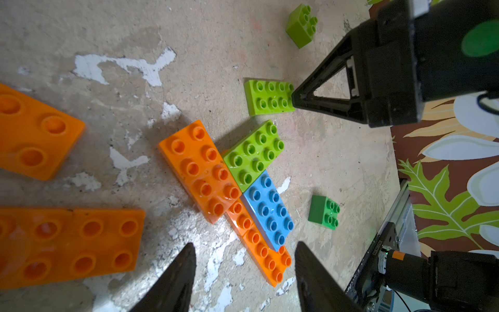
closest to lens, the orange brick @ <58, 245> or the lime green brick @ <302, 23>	The orange brick
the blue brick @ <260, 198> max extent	6.0 cm
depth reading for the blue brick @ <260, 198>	15.0 cm
